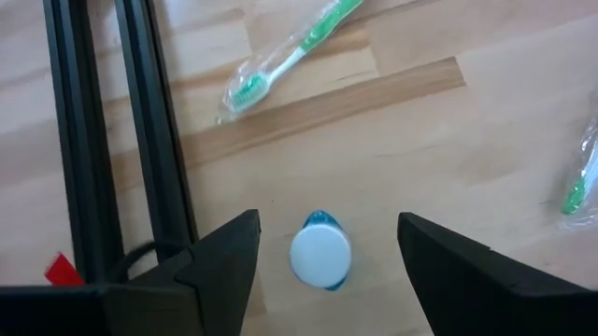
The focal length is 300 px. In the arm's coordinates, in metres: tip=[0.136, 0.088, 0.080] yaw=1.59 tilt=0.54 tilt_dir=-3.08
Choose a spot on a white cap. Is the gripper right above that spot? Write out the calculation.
White cap: pixel (320, 245)
Spot straight below the gripper: (329, 223)
Gap right in the picture ≈ -0.003 m
Gap up in the picture ≈ -0.008 m
Picture right, in the arm's axes = (cos(yaw), sin(yaw)) = (cos(1.59), sin(1.59)) = (-0.019, 1.000)
Picture up, in the arm's axes = (-sin(yaw), cos(yaw)) = (-1.000, -0.019)
Move = gap right · picture right + gap up · picture up = -0.003 · (-0.019, 1.000) + (-0.008) · (-1.000, -0.019) = (0.008, -0.003) m
New position = tip + move = (0.136, 0.088) + (0.008, -0.003) = (0.144, 0.085) m
Length of the move = √(0.008² + (-0.003)²) = 0.009 m
Lined up (within 0.02 m)? 0.009 < 0.02, so yes
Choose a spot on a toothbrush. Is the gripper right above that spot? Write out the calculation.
Toothbrush: pixel (254, 90)
Spot straight below the gripper: (329, 223)
Gap right in the picture ≈ -0.043 m
Gap up in the picture ≈ 0.089 m
Picture right, in the arm's axes = (cos(yaw), sin(yaw)) = (cos(1.59), sin(1.59)) = (-0.019, 1.000)
Picture up, in the arm's axes = (-sin(yaw), cos(yaw)) = (-1.000, -0.019)
Move = gap right · picture right + gap up · picture up = -0.043 · (-0.019, 1.000) + 0.089 · (-1.000, -0.019) = (-0.088, -0.045) m
New position = tip + move = (0.136, 0.088) + (-0.088, -0.045) = (0.048, 0.043) m
Length of the move = √((-0.088)² + (-0.045)²) = 0.099 m
Lined up (within 0.02 m)? 0.099 ≥ 0.02, so no
